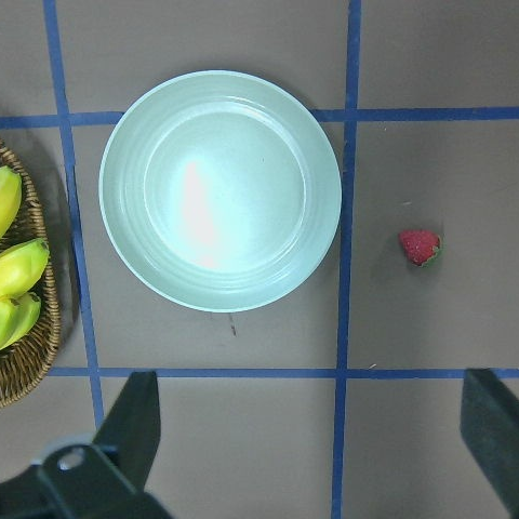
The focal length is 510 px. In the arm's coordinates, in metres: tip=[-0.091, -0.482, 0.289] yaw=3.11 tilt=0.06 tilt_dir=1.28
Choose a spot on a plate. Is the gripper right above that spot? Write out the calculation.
Plate: at (220, 189)
Where the gripper would land: (299, 217)
Gap right in the picture ≈ -0.068 m
Gap up in the picture ≈ 0.024 m
Picture right, in the arm's axes = (cos(yaw), sin(yaw)) = (cos(3.11), sin(3.11)) = (-1.000, 0.032)
Picture up, in the arm's axes = (-sin(yaw), cos(yaw)) = (-0.032, -1.000)
Move = gap right × picture right + gap up × picture up = -0.068 × (-1.000, 0.032) + 0.024 × (-0.032, -1.000) = (0.067, -0.026) m
New position = tip + move = (-0.091, -0.482) + (0.067, -0.026) = (-0.024, -0.508) m
Length of the move = √(0.067² + (-0.026)²) = 0.072 m
Lined up (within 0.02 m)? 0.072 ≥ 0.02, so no
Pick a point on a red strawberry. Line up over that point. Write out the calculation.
Red strawberry: at (420, 242)
Where the gripper would land: (299, 217)
Gap right in the picture ≈ 0.100 m
Gap up in the picture ≈ -0.020 m
Picture right, in the arm's axes = (cos(yaw), sin(yaw)) = (cos(3.11), sin(3.11)) = (-1.000, 0.032)
Picture up, in the arm's axes = (-sin(yaw), cos(yaw)) = (-0.032, -1.000)
Move = gap right × picture right + gap up × picture up = 0.100 × (-1.000, 0.032) + (-0.020) × (-0.032, -1.000) = (-0.099, 0.023) m
New position = tip + move = (-0.091, -0.482) + (-0.099, 0.023) = (-0.190, -0.459) m
Length of the move = √((-0.099)² + 0.023²) = 0.102 m
Already lined up (within 0.02 m)? 0.102 ≥ 0.02, so no
